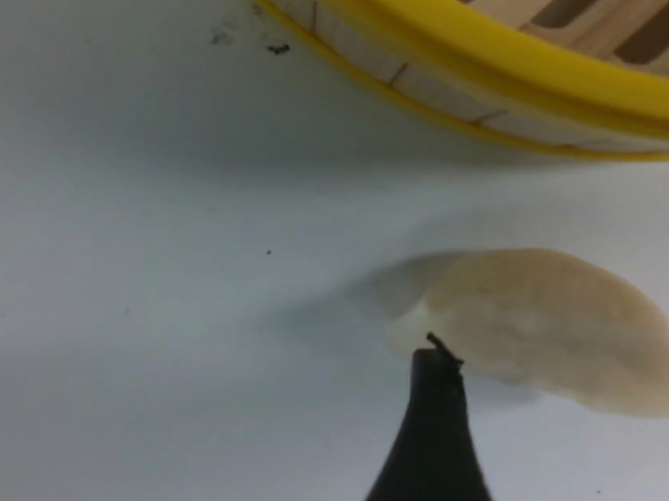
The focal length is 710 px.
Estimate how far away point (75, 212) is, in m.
0.158
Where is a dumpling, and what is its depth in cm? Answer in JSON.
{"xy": [547, 324], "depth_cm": 15.3}
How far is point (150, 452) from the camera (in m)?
0.161
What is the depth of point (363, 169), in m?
0.162
